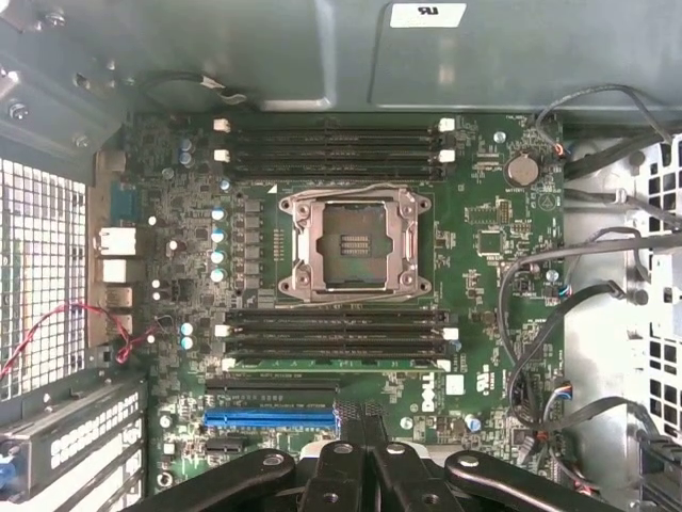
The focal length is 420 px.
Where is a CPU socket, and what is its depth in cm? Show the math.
Position in the image: (356, 244)
Opposite edges: (293, 243), (417, 243)
Size in the image = 417 − 293 = 124 px
Physical size ≈ 8.3 cm
Distance from the camera = focal length × physical size ÷ size in the image = 420 × 8.3 ÷ 124 = 28.1 cm
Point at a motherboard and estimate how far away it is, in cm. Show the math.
Position in the image: (313, 267)
Opposite edges: (106, 305), (497, 292)
Size in the image = √((497 − 106)² + (305 − 292)²) = 391 px
Physical size ≈ 26.1 cm
Distance from the camera = focal length × physical size ÷ size in the image = 420 × 26.1 ÷ 391 = 28.0 cm
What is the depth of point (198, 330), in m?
0.288
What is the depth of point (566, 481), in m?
0.283
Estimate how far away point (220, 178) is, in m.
0.290
